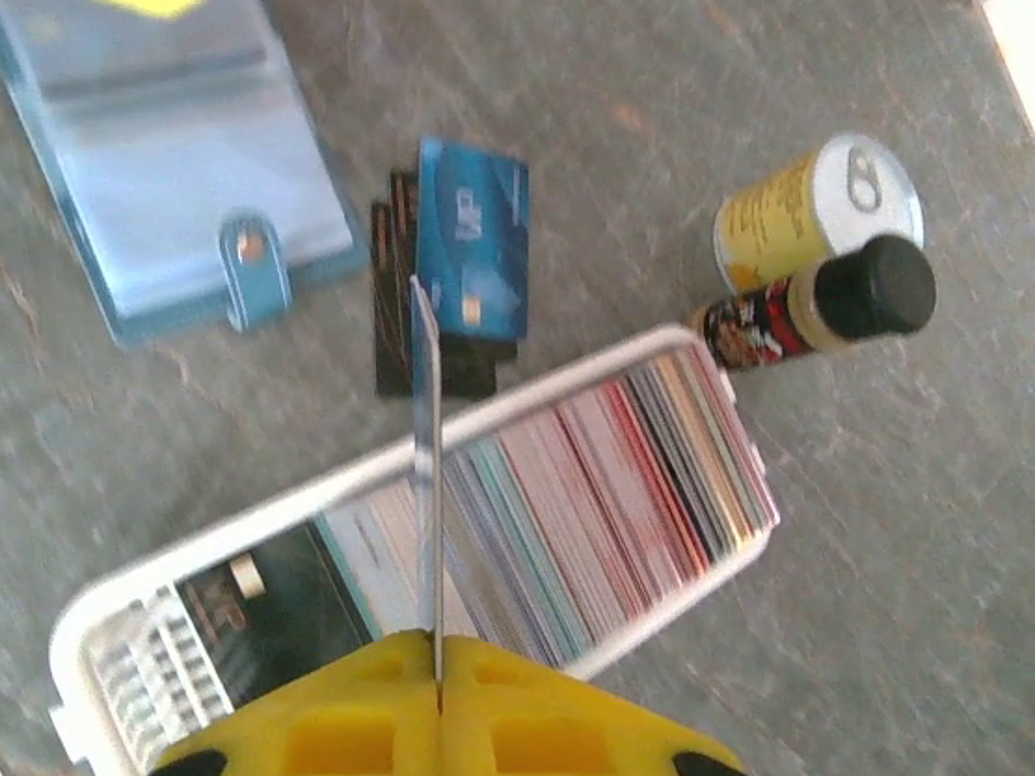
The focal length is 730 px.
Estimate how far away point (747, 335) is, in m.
0.33
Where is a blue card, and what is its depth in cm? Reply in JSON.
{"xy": [473, 237], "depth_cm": 32.4}
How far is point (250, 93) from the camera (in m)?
0.29
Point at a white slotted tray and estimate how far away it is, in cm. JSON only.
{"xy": [123, 683], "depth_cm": 24.6}
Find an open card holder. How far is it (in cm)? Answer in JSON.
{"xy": [161, 144], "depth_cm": 27.1}
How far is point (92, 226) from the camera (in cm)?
25.9
